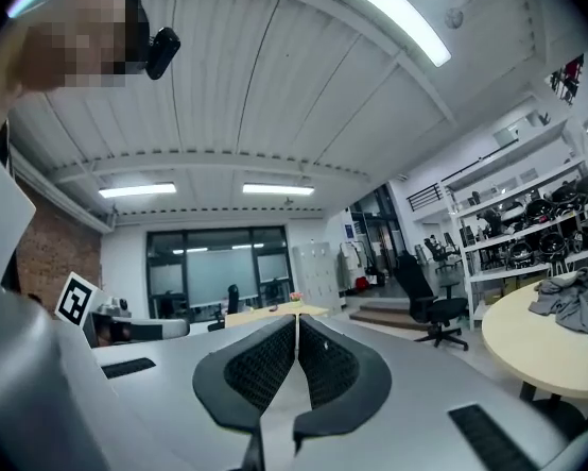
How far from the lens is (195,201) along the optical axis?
3.004m

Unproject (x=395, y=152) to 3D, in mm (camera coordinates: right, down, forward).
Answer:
(1819, -1496, 2402)

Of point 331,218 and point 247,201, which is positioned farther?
point 331,218

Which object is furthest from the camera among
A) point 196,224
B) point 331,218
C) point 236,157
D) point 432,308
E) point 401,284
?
point 331,218

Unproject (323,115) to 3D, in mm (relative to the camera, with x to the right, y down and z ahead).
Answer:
(349, -1441, 1639)

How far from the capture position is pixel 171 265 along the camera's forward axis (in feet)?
10.260

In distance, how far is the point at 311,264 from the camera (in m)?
3.680

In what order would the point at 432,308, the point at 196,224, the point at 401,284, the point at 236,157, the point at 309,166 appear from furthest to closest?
the point at 196,224
the point at 309,166
the point at 236,157
the point at 401,284
the point at 432,308

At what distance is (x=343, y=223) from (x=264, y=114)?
4.208m

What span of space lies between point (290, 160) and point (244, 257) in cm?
259.1

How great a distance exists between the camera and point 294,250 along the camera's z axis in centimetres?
388.6

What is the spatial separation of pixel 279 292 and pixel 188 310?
2239 millimetres

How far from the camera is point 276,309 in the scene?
1913 millimetres

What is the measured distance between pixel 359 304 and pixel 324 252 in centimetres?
156.0

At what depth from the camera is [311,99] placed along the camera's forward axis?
141.1cm

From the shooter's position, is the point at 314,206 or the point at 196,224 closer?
the point at 196,224

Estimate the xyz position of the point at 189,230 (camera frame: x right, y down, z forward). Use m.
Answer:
(-2.565, -0.136, 3.502)

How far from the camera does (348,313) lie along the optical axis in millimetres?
3485

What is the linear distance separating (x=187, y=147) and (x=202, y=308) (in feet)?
10.608

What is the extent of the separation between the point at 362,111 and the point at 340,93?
42.1 cm

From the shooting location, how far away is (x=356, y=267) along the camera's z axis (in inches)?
172.60

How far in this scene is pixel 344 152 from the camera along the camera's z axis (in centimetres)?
235.9

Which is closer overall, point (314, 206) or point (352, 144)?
point (352, 144)
